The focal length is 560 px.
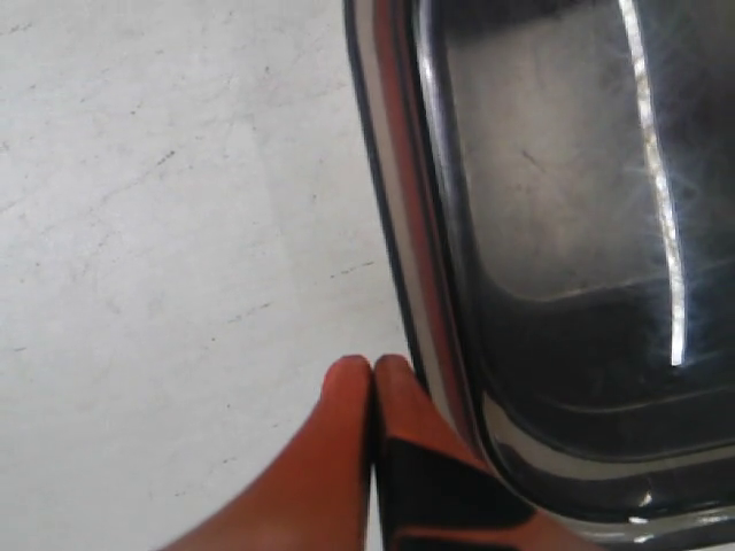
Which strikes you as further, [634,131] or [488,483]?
[634,131]

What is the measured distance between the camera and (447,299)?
0.175 m

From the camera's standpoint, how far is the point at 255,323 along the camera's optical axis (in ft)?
0.591

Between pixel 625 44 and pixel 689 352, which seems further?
pixel 689 352

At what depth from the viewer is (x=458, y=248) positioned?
173 mm

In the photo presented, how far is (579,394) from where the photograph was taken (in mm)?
185

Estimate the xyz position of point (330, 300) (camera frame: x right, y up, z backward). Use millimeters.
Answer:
(-11, -16, -180)

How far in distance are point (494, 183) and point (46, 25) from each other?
13.4cm

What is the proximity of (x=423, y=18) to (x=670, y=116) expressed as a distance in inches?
3.03

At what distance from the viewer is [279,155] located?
16.8cm

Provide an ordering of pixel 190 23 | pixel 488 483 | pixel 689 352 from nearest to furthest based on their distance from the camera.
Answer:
pixel 488 483
pixel 190 23
pixel 689 352

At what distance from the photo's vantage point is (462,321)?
0.581ft

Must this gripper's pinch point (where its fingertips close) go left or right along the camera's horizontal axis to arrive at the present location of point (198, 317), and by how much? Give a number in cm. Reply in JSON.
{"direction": "left", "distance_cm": 5.5}

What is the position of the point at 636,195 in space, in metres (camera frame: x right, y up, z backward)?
(0.081, 0.016, -0.171)

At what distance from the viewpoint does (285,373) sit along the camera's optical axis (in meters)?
0.185

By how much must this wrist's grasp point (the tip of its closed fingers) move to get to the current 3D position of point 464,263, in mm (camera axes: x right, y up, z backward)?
(29, 28, -55)

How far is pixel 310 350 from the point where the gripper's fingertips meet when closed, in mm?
66

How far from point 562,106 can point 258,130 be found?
88 mm

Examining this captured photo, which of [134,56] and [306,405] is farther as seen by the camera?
[306,405]

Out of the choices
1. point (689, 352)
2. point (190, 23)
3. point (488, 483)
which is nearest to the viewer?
point (488, 483)

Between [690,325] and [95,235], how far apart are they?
18.5 centimetres

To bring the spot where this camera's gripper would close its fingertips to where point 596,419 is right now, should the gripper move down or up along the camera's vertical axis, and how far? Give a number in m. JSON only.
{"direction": "down", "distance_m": 0.024}

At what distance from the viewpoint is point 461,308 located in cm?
17.7

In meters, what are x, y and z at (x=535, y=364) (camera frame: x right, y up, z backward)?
(0.054, -0.037, -0.182)

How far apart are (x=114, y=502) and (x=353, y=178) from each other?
0.445ft

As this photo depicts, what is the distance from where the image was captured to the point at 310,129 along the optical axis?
167mm

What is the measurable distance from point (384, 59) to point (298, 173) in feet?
0.136
